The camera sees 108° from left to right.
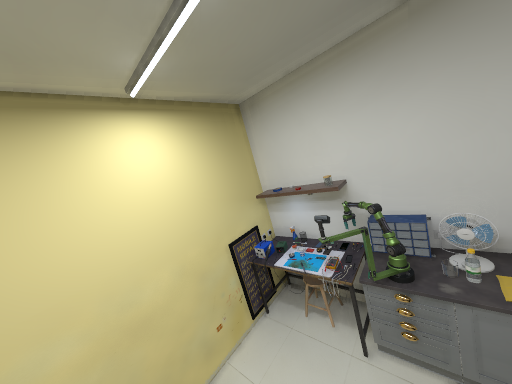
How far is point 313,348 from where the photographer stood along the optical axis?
5.907 ft

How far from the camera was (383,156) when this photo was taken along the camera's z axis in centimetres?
161.0

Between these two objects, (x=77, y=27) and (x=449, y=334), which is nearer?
(x=77, y=27)

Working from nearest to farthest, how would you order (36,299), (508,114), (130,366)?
(36,299) < (508,114) < (130,366)

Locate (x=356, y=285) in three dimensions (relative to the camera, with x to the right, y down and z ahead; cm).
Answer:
(113.7, 105.8, 213.1)

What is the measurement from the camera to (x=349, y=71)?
1.58 m

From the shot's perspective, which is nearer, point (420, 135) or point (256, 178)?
point (420, 135)

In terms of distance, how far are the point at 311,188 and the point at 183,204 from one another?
1.24 meters

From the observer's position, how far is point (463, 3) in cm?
113.2

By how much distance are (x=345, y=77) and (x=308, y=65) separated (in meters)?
0.38

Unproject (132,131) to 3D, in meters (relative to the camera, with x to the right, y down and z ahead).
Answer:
(-0.978, -0.479, 1.493)

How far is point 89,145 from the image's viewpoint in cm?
129.2

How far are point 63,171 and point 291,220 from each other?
7.032 feet

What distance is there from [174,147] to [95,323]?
54.90 inches

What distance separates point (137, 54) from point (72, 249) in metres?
1.24

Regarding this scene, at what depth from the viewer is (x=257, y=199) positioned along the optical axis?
8.184 ft

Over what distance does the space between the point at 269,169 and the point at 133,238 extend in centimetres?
160.8

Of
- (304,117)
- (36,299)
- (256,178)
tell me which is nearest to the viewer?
(36,299)

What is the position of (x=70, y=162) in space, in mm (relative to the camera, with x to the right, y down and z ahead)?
(-1196, -190, 1215)

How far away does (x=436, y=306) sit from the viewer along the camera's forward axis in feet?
3.97

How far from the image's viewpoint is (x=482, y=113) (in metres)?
1.21

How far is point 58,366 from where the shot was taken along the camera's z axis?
1.09m
